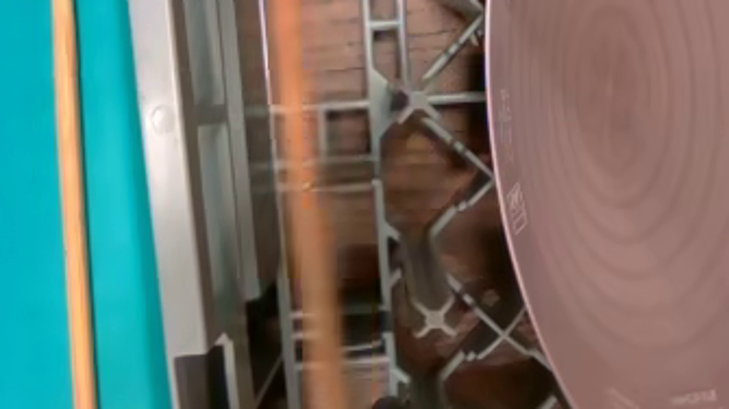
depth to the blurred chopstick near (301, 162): 253 millimetres
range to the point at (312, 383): 262 millimetres
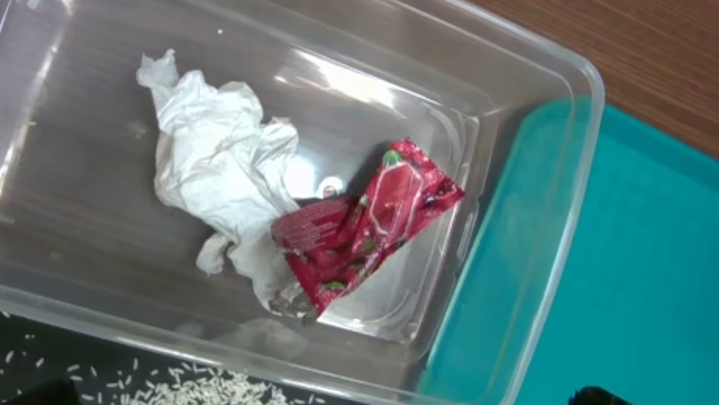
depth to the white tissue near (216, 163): 257 millimetres
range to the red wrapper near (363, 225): 292 millimetres
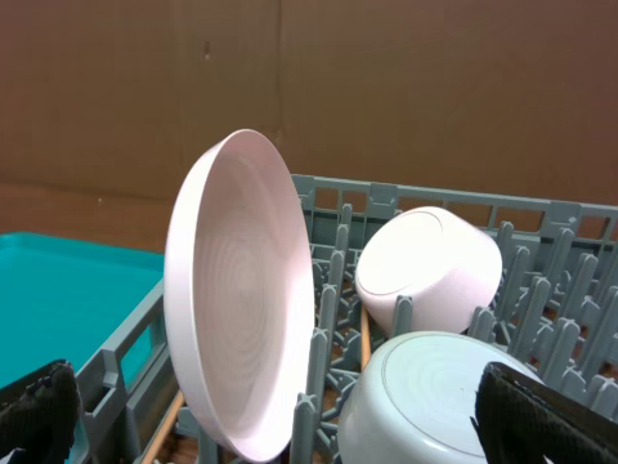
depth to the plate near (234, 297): 259 millimetres
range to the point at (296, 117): 587 millimetres
